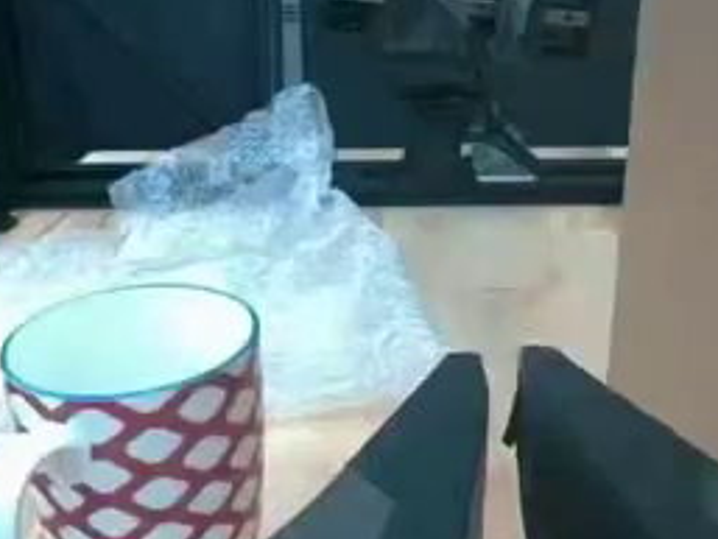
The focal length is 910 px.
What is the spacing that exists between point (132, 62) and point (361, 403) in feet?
1.44

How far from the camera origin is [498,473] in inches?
15.61

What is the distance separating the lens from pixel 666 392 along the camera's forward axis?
13.35 inches

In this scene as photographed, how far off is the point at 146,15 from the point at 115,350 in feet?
1.64

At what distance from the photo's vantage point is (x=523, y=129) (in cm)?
77.9

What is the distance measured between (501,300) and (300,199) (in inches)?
5.95

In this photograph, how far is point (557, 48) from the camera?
22.93 inches

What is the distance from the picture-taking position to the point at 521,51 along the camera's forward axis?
22.86 inches

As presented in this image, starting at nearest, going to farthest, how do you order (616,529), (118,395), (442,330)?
(616,529)
(118,395)
(442,330)

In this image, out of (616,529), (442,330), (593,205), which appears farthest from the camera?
(593,205)

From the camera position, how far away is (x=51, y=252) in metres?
0.68

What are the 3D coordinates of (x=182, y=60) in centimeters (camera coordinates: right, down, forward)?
(-14.8, -17.8, 76.8)

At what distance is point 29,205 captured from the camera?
779 millimetres

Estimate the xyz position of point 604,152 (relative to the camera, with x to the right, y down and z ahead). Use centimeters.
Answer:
(21.5, -10.3, 77.6)

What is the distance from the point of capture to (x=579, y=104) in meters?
0.77

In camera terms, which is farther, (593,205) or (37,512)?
(593,205)

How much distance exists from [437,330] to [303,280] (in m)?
0.10

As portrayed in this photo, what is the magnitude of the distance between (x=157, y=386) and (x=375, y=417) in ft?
0.58

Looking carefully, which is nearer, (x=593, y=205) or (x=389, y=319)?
(x=389, y=319)

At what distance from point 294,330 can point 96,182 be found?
323mm

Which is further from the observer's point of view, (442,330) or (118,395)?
(442,330)

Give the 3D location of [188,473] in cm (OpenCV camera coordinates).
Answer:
(-5.5, 6.6, 30.3)

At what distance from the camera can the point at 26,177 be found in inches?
31.01
